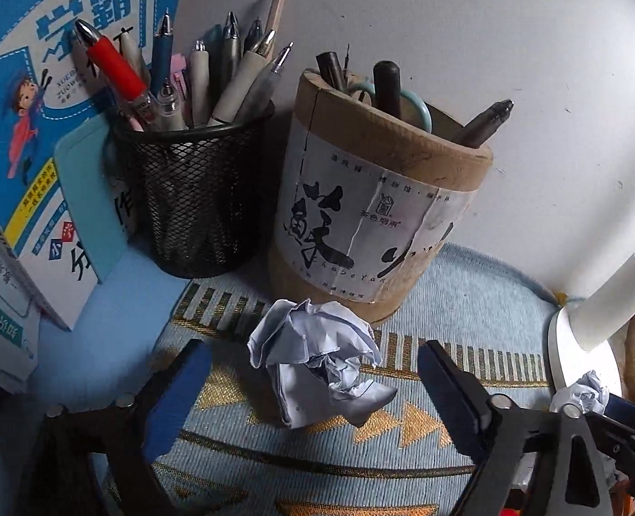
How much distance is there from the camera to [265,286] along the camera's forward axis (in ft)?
0.576

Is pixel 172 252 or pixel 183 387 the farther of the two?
pixel 172 252

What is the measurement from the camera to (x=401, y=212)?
0.100 metres

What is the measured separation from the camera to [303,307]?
115 mm

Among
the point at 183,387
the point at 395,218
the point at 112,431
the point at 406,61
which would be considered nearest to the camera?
the point at 112,431

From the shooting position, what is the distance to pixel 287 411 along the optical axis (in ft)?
0.361

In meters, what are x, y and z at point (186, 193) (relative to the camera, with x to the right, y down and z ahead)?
(-0.071, -0.035, 0.138)

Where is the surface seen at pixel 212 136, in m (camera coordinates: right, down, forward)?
(-0.045, -0.052, 0.107)

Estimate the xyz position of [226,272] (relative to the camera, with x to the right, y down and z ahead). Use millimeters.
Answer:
(-59, 9, 176)

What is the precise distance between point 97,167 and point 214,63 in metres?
0.089

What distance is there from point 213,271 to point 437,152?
144 mm

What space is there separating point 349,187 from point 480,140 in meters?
0.060

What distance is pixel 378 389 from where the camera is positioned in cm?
9.8

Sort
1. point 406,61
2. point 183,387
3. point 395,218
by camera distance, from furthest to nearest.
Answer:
point 406,61 > point 395,218 > point 183,387

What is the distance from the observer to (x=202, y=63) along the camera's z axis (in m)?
0.126

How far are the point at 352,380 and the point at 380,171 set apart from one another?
7.8 cm

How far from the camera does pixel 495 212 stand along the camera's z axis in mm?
194

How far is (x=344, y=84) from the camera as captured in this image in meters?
0.102

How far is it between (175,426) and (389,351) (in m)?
0.128

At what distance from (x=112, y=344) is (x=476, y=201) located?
0.266m

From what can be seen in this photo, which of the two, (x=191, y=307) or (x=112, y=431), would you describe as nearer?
(x=112, y=431)

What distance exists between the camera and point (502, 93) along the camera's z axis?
0.131 m

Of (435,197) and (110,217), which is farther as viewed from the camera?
(110,217)
